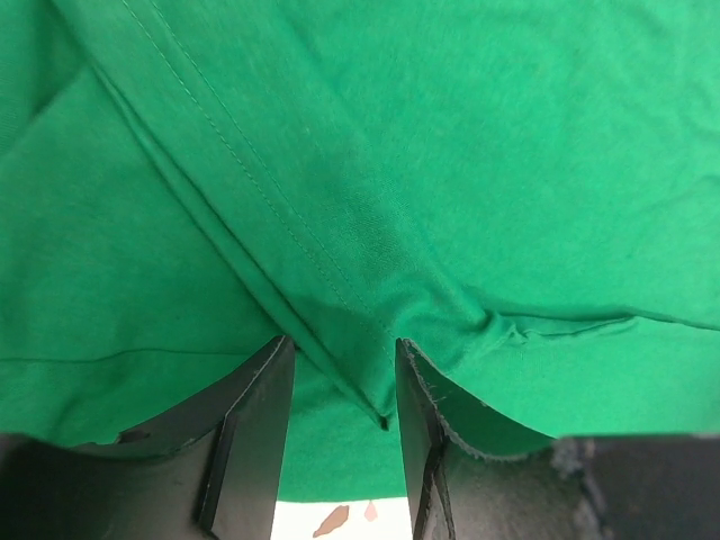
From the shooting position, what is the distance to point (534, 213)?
0.20 m

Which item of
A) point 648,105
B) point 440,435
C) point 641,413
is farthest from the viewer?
point 641,413

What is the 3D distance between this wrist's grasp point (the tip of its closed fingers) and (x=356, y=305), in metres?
0.02

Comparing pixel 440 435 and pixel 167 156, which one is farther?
pixel 167 156

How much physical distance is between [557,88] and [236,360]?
6.69 inches

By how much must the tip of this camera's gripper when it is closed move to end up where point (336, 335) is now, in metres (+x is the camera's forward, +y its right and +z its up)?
(0.013, -0.003, 0.002)

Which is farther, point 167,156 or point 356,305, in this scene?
point 356,305

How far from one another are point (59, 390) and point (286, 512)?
108mm

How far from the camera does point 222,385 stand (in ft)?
0.33

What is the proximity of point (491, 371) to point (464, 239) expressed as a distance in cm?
7.1

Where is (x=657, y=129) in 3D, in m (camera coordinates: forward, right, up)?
(0.219, 0.147, 0.073)

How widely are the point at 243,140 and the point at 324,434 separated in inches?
4.62

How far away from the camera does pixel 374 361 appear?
0.17m

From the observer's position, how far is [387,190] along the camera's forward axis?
0.16m

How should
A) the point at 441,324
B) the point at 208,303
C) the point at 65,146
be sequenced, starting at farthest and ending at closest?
the point at 441,324, the point at 208,303, the point at 65,146

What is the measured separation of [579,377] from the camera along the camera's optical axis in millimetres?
247

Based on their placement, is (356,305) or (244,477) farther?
(356,305)

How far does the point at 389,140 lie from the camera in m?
0.16

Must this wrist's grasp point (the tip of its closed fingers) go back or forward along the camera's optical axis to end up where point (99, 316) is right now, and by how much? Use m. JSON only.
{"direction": "back", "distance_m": 0.022}

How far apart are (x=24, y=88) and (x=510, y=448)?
0.443 ft

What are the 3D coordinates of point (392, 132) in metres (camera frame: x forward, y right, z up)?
(0.159, 0.009, 0.051)

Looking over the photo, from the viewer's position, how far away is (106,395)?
0.434 feet

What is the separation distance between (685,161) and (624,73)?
7.3 cm

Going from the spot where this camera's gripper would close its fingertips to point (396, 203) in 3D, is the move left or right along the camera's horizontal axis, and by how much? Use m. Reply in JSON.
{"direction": "right", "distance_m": 0.019}

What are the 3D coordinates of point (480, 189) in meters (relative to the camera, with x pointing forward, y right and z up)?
(0.182, 0.047, 0.035)

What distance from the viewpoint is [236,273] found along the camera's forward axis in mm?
144

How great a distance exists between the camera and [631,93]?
0.670ft
